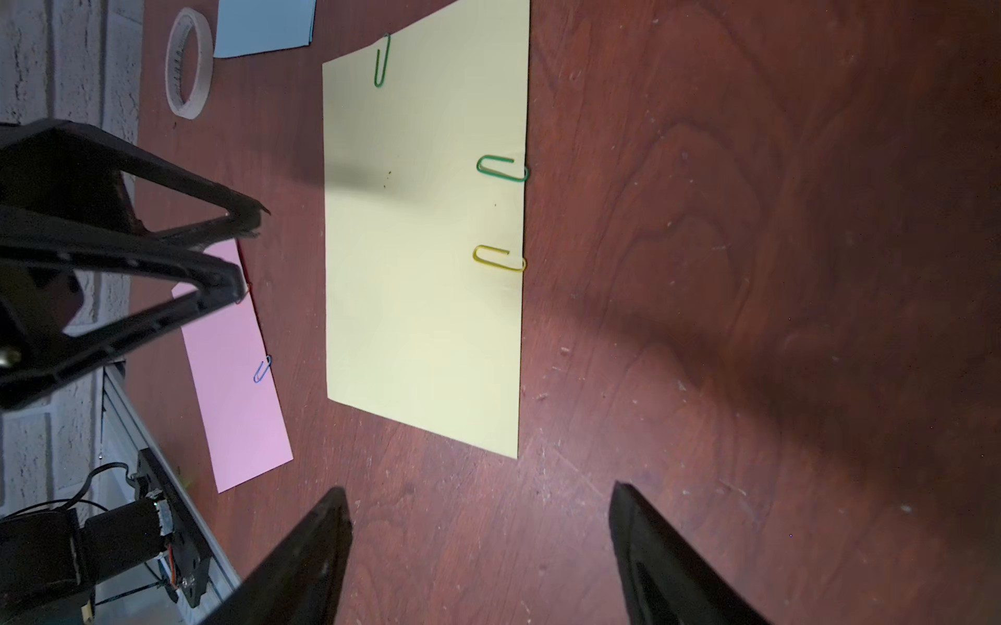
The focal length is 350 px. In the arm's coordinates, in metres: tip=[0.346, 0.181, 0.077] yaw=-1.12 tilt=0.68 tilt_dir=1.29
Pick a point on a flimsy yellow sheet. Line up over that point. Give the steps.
Flimsy yellow sheet: pixel (423, 302)
Spot straight below the gripper: (565, 428)
Gap right in the image: about -0.082 m
Gap up in the image: about 0.049 m
Image right, in the arm's axes = (cos(yaw), sin(yaw)) = (cos(-1.12), sin(-1.12)) = (0.436, -0.900)
Image up, in the arm's axes = (-sin(yaw), cos(yaw)) = (0.900, 0.436)
Move = gap right * image right + gap up * image up = -0.082 * (0.436, -0.900) + 0.049 * (0.900, 0.436) = (0.008, 0.095) m
Goal = tip + move = (0.346, 0.181) + (0.008, 0.095) = (0.354, 0.276) m
Distance to move = sqrt(0.008^2 + 0.095^2) = 0.095 m
Lined up before moving (within 0.02 m)? 0.095 >= 0.02, so no
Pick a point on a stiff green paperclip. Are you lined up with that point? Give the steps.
Stiff green paperclip: pixel (502, 168)
Spot straight below the gripper: (565, 428)
Gap right in the image: about -0.031 m
Gap up in the image: about 0.110 m
Image right, in the arm's axes = (cos(yaw), sin(yaw)) = (cos(-1.12), sin(-1.12)) = (0.436, -0.900)
Image up, in the arm's axes = (-sin(yaw), cos(yaw)) = (0.900, 0.436)
Move = gap right * image right + gap up * image up = -0.031 * (0.436, -0.900) + 0.110 * (0.900, 0.436) = (0.085, 0.076) m
Goal = tip + move = (0.346, 0.181) + (0.085, 0.076) = (0.431, 0.257) m
Distance to move = sqrt(0.085^2 + 0.076^2) = 0.114 m
Lined up (within 0.02 m)? 0.114 >= 0.02, so no
